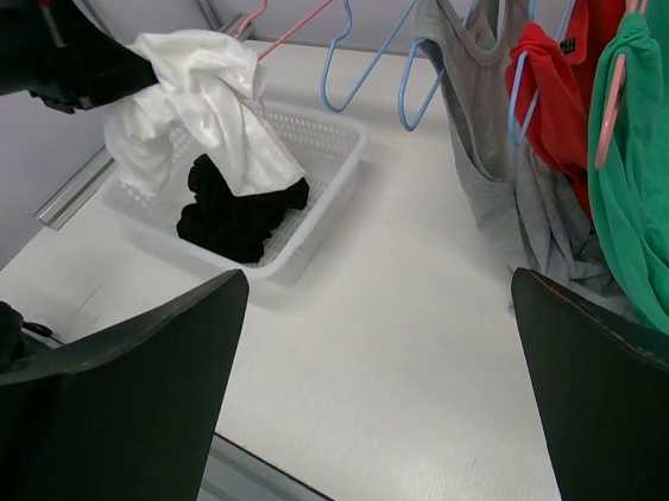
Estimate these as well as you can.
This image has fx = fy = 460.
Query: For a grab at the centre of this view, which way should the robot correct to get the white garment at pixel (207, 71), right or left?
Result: left
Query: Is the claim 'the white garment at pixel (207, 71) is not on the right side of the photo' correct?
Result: yes
